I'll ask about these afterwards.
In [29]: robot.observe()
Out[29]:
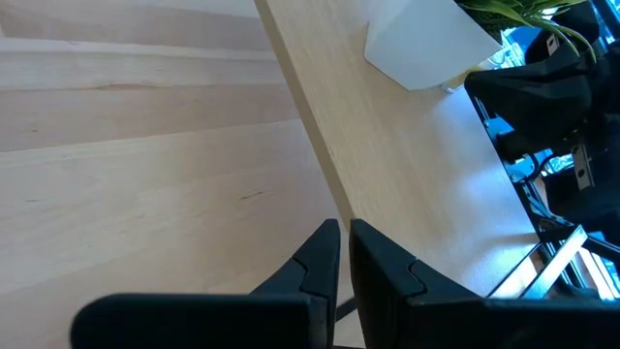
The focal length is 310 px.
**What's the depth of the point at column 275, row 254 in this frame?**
About 11.7 in.

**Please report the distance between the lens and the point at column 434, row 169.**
It's about 9.0 in away.

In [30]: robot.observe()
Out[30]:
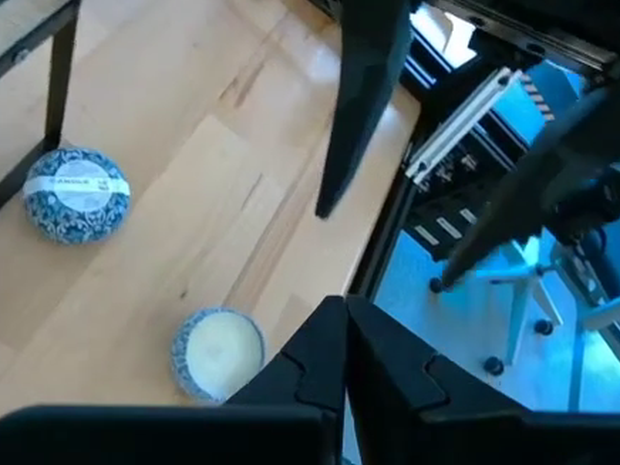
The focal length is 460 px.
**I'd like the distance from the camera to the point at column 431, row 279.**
Somewhere near 65.9 in.

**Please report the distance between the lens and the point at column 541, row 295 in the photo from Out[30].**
It's 72.5 in away.

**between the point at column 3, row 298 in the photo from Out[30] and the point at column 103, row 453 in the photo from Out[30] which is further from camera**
It would be the point at column 3, row 298 in the photo from Out[30].

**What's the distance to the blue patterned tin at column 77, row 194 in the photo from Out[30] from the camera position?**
I'd say 10.9 in.

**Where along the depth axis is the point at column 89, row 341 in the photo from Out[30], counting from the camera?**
11.4 in or so.

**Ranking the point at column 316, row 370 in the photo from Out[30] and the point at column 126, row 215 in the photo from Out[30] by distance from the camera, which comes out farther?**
The point at column 126, row 215 in the photo from Out[30] is deeper.

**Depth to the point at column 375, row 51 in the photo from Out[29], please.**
That's 8.7 in.

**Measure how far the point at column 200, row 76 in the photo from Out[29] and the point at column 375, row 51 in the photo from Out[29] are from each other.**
It's about 7.3 in.

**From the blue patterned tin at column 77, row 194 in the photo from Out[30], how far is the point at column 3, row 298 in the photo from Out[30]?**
That's roughly 3.0 in.

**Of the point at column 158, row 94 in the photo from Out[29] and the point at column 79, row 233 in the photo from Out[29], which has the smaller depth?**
The closer one is the point at column 79, row 233 in the photo from Out[29].

